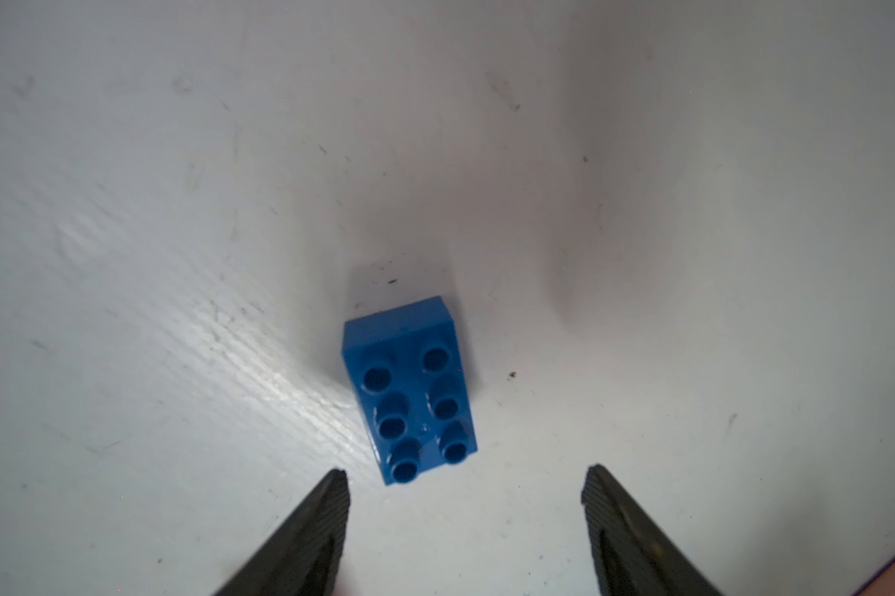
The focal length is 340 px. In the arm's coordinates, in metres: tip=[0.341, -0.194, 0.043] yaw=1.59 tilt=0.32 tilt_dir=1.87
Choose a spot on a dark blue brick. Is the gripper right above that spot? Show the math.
Dark blue brick: at (408, 393)
Going straight down, the gripper lands at: (451, 449)
Gap right in the picture ≈ -0.012 m
Gap up in the picture ≈ 0.019 m
Picture right, in the arm's axes = (cos(yaw), sin(yaw)) = (cos(1.59), sin(1.59)) = (-0.019, 1.000)
Picture up, in the arm's axes = (-sin(yaw), cos(yaw)) = (-1.000, -0.019)
Move = gap right × picture right + gap up × picture up = -0.012 × (-0.019, 1.000) + 0.019 × (-1.000, -0.019) = (-0.019, -0.012) m
New position = tip + move = (0.341, -0.194) + (-0.019, -0.012) = (0.322, -0.206) m
Distance to move = √((-0.019)² + (-0.012)²) = 0.022 m
Lined up (within 0.02 m)? 0.022 ≥ 0.02, so no
